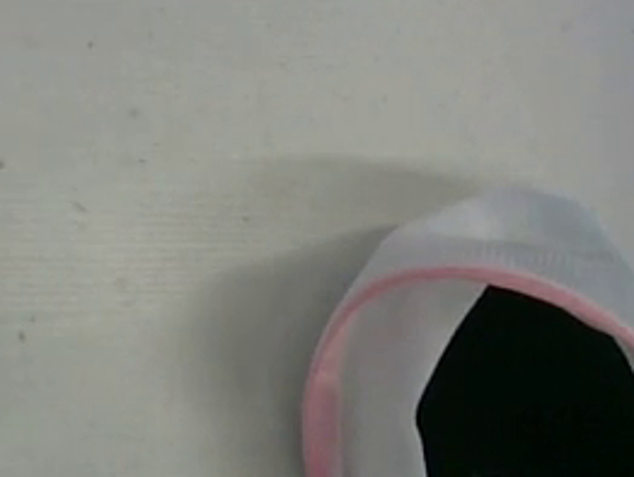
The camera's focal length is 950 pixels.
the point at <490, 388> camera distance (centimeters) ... 32.5
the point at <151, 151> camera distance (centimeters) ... 34.2
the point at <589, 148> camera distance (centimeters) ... 44.6
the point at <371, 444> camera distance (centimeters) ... 29.6
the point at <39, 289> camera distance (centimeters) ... 31.5
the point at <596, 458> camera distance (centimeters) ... 34.1
